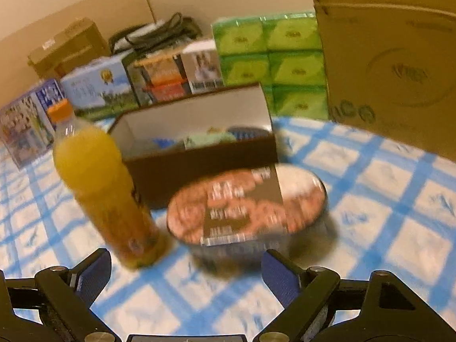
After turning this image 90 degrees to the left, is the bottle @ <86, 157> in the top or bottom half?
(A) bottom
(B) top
(A)
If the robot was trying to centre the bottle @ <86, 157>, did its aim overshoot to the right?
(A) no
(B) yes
(B)
